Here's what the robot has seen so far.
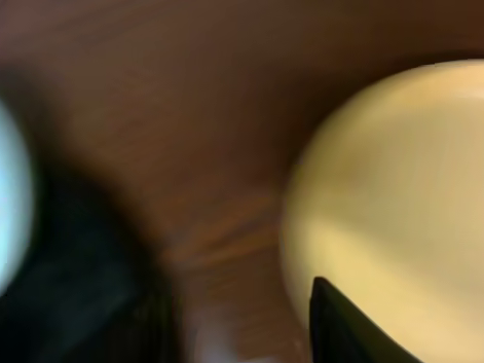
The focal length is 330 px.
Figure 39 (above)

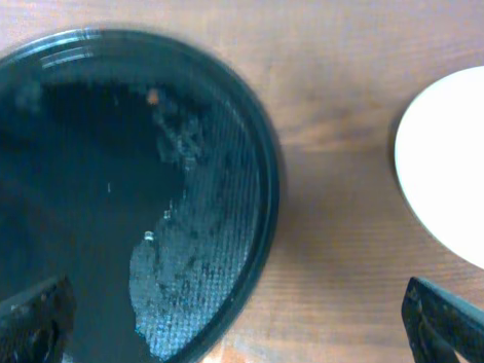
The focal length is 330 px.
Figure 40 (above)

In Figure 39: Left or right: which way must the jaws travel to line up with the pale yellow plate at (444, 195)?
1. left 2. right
2.
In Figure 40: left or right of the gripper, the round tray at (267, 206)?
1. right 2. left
1.
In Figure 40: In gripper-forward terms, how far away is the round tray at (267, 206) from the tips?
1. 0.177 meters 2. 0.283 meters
1.
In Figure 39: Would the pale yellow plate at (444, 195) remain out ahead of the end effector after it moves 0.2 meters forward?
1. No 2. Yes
1.
